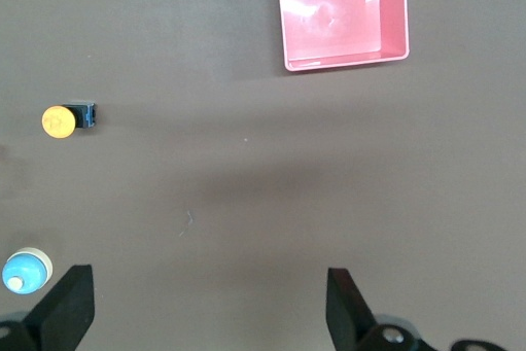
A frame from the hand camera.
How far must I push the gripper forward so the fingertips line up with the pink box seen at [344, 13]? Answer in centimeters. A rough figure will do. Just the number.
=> 38
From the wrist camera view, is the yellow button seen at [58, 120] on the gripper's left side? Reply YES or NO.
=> YES
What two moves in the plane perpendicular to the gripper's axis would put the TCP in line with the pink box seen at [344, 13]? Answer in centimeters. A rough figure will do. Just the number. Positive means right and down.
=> (15, -17)
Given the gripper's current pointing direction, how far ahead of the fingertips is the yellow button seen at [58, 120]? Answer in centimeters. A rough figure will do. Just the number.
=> 31
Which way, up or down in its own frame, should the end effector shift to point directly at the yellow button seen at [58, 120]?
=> up
